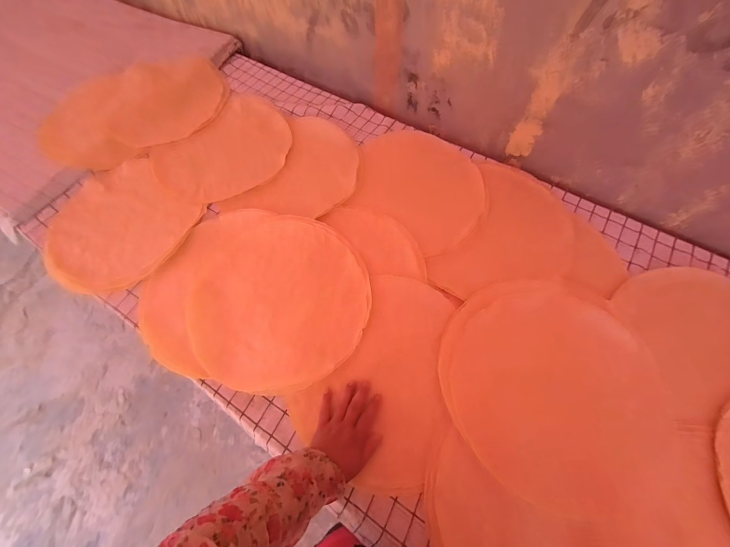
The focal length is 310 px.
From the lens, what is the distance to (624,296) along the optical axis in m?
0.606

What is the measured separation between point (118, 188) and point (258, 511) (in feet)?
2.757

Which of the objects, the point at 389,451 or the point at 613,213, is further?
the point at 613,213

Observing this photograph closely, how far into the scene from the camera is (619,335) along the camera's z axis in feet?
1.876

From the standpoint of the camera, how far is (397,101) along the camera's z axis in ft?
2.853

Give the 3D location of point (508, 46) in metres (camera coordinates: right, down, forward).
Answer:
(0.291, -0.461, 0.632)

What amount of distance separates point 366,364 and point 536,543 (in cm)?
35.6

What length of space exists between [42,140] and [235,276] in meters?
0.687

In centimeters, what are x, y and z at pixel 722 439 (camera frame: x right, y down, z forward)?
(57.2, 26.6, 49.7)

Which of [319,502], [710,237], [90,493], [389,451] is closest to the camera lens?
[319,502]

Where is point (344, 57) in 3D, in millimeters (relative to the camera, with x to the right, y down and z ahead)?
(-57, -606, 872)

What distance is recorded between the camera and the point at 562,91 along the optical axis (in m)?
0.636

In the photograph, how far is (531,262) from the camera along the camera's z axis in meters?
0.644

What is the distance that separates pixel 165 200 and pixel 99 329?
104.9cm

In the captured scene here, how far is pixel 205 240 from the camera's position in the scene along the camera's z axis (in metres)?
0.708

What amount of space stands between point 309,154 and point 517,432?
0.762m

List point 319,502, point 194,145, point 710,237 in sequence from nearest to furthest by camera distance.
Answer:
point 319,502 < point 710,237 < point 194,145

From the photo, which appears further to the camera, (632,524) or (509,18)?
(509,18)

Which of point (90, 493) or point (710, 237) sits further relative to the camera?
point (90, 493)

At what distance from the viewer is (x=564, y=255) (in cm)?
65.3

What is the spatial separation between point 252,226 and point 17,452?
1496 millimetres

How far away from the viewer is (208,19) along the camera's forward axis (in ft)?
3.587

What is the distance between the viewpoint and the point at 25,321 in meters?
1.472
